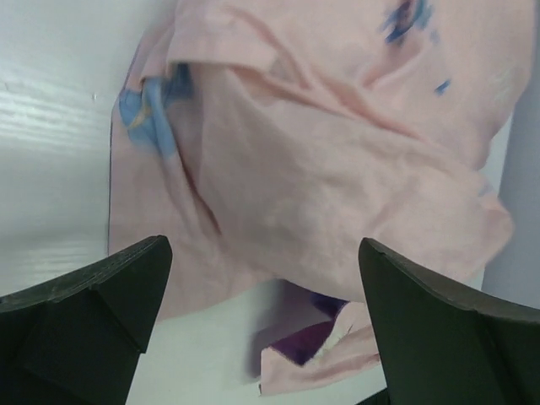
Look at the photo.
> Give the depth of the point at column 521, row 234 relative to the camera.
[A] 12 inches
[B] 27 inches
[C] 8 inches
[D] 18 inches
B
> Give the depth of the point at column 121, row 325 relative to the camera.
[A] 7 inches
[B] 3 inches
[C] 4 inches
C
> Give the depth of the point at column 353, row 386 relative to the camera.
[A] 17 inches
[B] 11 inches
A
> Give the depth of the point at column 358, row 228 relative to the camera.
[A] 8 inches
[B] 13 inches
A
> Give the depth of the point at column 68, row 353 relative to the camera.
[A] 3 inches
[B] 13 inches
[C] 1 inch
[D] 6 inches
A
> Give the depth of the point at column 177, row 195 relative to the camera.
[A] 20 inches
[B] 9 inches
B
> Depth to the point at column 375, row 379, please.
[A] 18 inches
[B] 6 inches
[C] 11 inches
A
